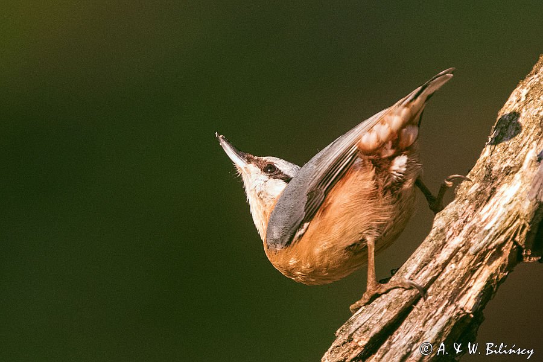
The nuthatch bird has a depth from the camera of 30.9cm.
